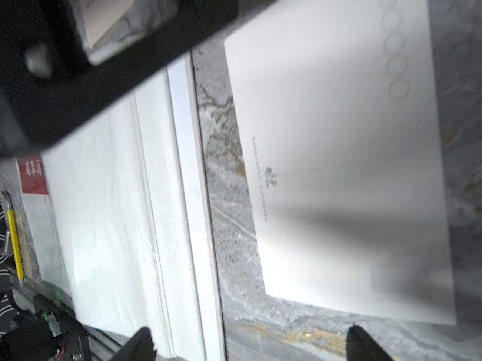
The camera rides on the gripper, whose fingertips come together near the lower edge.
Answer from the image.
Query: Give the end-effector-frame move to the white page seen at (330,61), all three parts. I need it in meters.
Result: 0.035 to the right, then 0.090 up, then 0.066 forward
